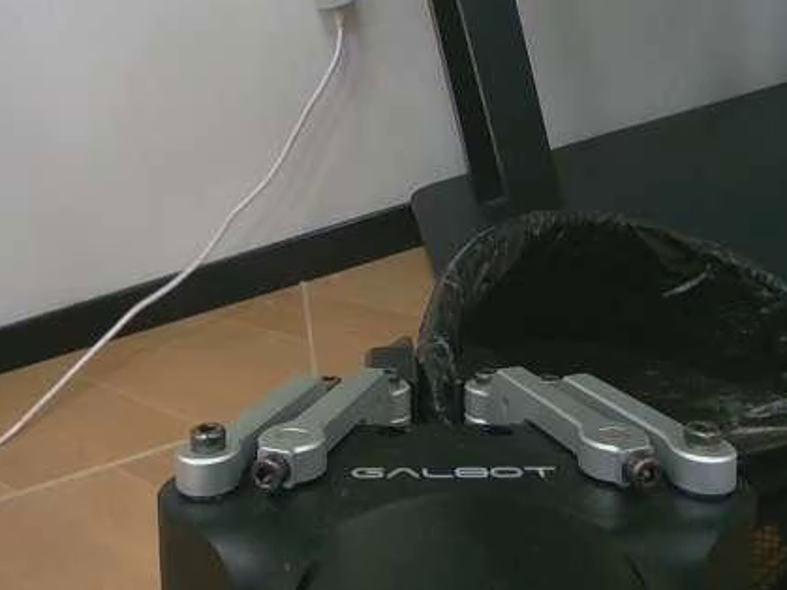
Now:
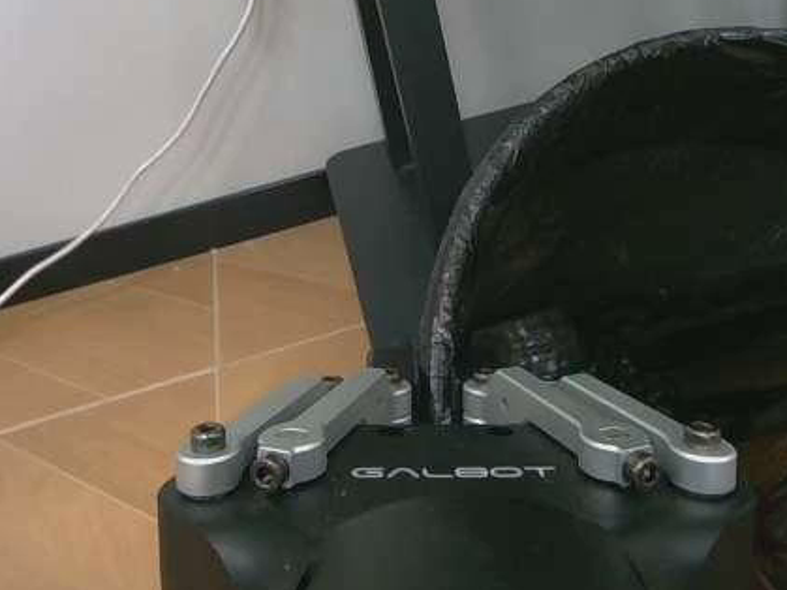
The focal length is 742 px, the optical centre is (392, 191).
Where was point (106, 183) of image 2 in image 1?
[203, 222]
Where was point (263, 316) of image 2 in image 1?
[358, 349]
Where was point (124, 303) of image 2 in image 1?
[223, 336]
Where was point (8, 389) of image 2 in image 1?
[121, 420]
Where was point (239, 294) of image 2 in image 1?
[332, 327]
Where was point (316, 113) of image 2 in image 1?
[400, 150]
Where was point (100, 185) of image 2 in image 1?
[198, 224]
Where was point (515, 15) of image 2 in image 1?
[592, 49]
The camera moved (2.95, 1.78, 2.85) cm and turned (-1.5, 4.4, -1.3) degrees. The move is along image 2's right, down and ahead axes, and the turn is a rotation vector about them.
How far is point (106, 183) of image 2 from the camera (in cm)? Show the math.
In image 1: (203, 222)
Lens distortion: small
Corrected for the turn = (203, 222) rotated by (1.5, -4.4, 1.3) degrees = (141, 198)
Shift in x = 141 - 106 = 35 px
Pixels from centre = 141 - 392 = -251 px
Depth = (focal length * move right - pixels from centre * move ahead) / shift = (742 * 2.95 - (-251) * 2.85) / 35 = (2188.9 - (-715.35)) / 35 = 2904.25 / 35 = 83.0 cm
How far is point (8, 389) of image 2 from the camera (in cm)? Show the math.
In image 1: (121, 420)
Lens distortion: small
Corrected for the turn = (121, 420) rotated by (1.5, -4.4, 1.3) degrees = (52, 399)
Shift in x = 52 - 8 = 44 px
Pixels from centre = 52 - 392 = -340 px
Depth = (focal length * move right - pixels from centre * move ahead) / shift = (742 * 2.95 - (-340) * 2.85) / 44 = (2188.9 - (-969)) / 44 = 3157.9 / 44 = 71.8 cm
